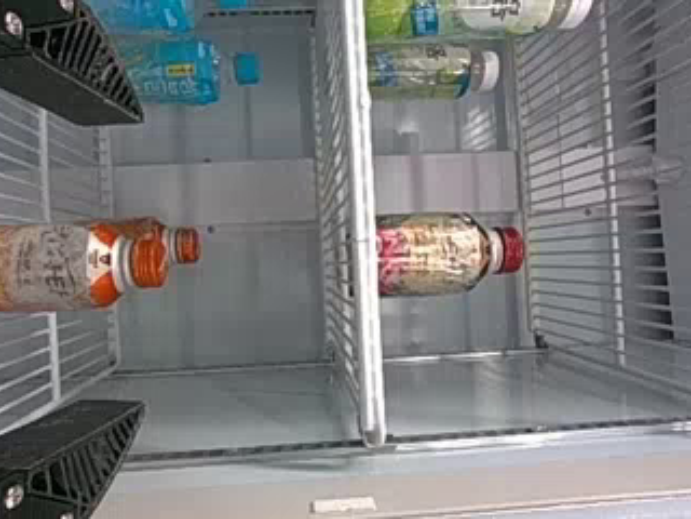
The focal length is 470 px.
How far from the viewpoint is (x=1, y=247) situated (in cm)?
32.1

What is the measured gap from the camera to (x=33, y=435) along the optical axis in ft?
0.44

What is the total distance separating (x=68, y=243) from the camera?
325mm

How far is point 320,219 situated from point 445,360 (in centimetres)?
25.2

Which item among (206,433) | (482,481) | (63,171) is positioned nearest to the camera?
(482,481)

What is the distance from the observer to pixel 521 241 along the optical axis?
38.3cm

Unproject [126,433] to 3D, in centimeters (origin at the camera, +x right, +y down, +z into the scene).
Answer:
(-7.7, 6.1, 16.0)

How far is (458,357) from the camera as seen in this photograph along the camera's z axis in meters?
0.64

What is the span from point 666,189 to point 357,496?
0.62 m

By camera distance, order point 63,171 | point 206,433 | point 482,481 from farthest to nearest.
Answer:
point 63,171 > point 206,433 > point 482,481

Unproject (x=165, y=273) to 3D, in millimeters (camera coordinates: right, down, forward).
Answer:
(-143, 11, 362)

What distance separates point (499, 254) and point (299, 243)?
322mm

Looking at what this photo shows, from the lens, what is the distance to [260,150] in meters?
0.64

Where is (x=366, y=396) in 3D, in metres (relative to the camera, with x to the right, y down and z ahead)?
(0.013, 0.089, 0.307)

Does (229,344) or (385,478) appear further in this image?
(229,344)

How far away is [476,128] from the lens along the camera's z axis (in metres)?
0.68

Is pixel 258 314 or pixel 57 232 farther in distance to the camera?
pixel 258 314

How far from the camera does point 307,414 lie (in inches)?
16.64

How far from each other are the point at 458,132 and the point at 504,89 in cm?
9.1

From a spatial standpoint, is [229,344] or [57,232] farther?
[229,344]

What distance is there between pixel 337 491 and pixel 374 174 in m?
0.45

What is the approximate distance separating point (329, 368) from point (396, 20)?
0.41 meters

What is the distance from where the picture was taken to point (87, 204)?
59.4cm
